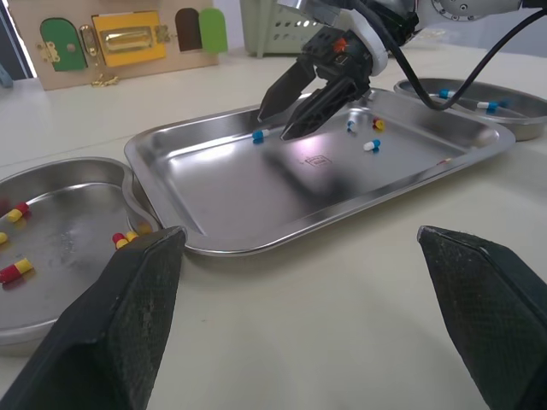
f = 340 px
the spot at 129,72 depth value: 55.5 cm.
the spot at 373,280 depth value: 18.2 cm.
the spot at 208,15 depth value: 57.7 cm.
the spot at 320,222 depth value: 18.6 cm.
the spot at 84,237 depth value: 21.7 cm.
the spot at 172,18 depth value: 55.9 cm.
